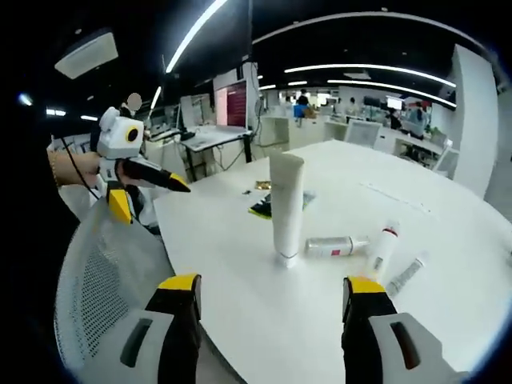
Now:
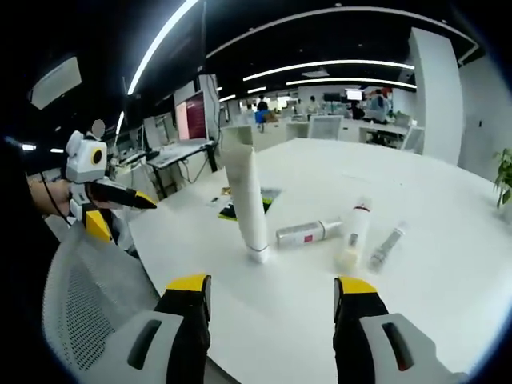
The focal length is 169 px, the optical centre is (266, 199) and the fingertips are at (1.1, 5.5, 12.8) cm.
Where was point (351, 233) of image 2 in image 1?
[377, 257]
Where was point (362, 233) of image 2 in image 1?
[387, 257]
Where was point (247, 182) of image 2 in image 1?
[291, 192]
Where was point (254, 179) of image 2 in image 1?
[299, 191]
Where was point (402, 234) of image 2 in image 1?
[421, 266]
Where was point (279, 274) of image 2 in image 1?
[303, 283]
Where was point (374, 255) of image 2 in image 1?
[392, 282]
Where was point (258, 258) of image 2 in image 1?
[283, 262]
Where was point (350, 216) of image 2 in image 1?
[378, 238]
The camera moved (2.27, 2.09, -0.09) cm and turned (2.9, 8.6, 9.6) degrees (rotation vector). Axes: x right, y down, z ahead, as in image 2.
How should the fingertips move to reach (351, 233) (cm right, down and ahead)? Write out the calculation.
Same point in image 1: (377, 257)
Lens distortion: too large to triangulate
Estimated depth ≈ 24.3 cm
Right of the camera ≈ 13.6 cm
Down from the camera ≈ 5.5 cm
Offset = (right, down, depth) - fingertips = (13.6, 5.5, 24.3) - (1.1, 5.5, 12.8) = (12.5, 0.0, 11.5) cm
Between the fingers? no
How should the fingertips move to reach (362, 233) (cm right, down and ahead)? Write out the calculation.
Same point in image 1: (387, 257)
Lens distortion: too large to triangulate
Estimated depth ≈ 23.3 cm
Right of the camera ≈ 15.2 cm
Down from the camera ≈ 5.3 cm
Offset = (right, down, depth) - fingertips = (15.2, 5.3, 23.3) - (1.1, 5.5, 12.8) = (14.1, -0.2, 10.5) cm
Between the fingers? no
